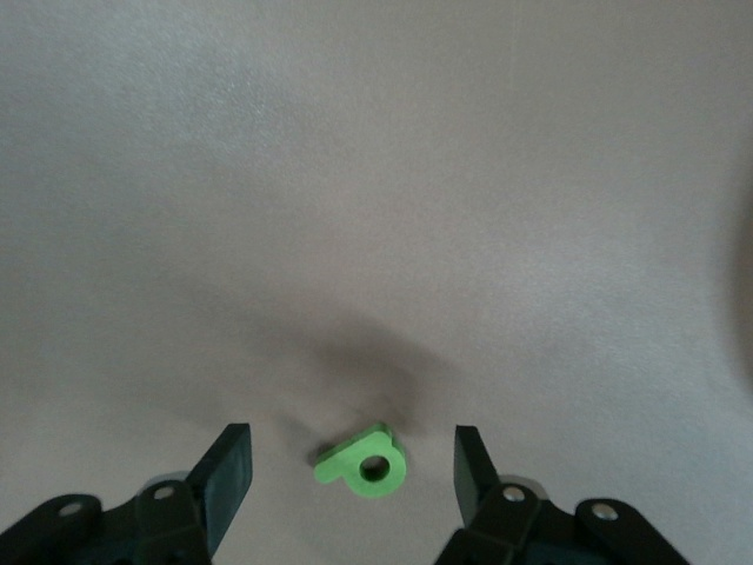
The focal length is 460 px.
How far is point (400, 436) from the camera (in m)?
0.175
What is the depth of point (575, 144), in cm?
15.8
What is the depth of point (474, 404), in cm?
17.3
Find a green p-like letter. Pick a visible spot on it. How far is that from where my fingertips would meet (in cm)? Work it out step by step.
Where the fingertips would meet: at (351, 460), depth ≈ 16.4 cm
Green p-like letter: at (370, 459), depth ≈ 17.4 cm
Forward = object depth - fingertip depth = 17.4 - 16.4 = 1.0 cm
Right of the fingertips ≈ 0.6 cm
Down from the fingertips ≈ 0.4 cm
Straight-line distance = √(forward² + right² + down²) = √(1.0² + 0.6² + 0.4²) = 1.2 cm
